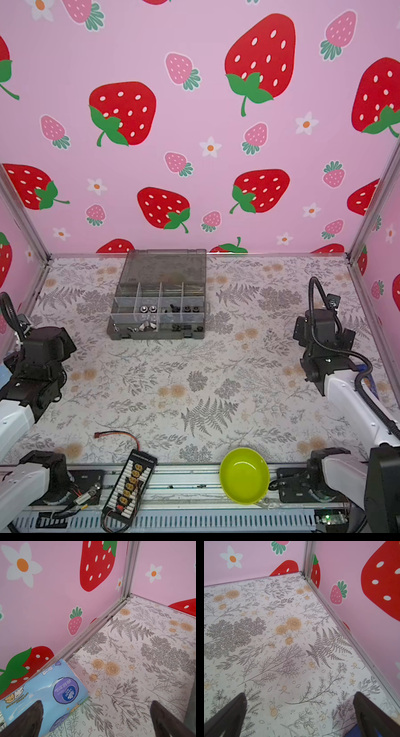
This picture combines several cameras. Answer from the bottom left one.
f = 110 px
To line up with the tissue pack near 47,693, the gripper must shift left.
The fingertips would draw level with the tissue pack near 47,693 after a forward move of 8 cm.
